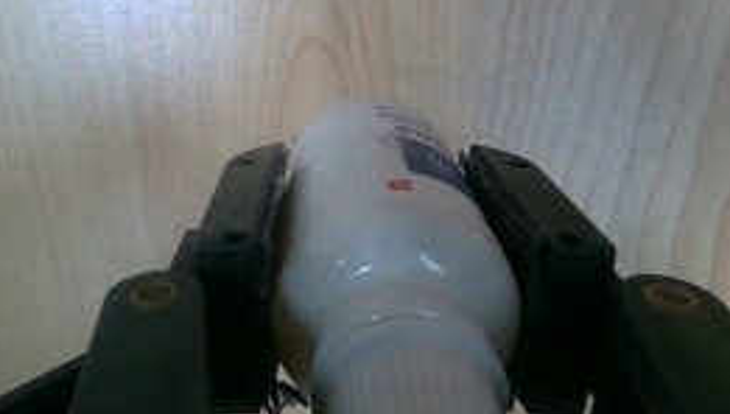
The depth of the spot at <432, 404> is 0.06 metres.
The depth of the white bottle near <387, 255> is 0.07 metres.
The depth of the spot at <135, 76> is 0.14 metres.
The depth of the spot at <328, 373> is 0.07 metres.
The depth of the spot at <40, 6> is 0.13 metres.
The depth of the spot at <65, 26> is 0.14 metres.
